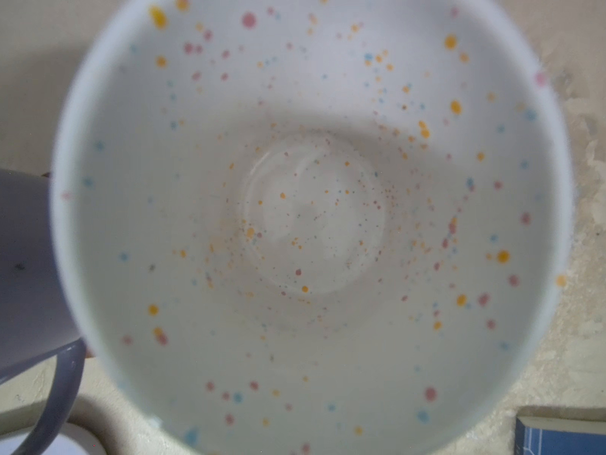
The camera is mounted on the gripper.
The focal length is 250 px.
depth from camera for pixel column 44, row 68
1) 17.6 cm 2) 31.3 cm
1
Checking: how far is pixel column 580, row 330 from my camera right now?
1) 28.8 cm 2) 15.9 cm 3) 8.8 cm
2
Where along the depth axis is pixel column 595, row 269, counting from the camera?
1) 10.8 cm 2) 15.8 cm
2
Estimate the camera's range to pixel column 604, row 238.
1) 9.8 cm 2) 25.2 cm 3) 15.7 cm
3
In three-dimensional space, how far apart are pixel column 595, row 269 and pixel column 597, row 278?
0.6 cm.
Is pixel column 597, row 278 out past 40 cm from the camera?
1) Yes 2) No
2
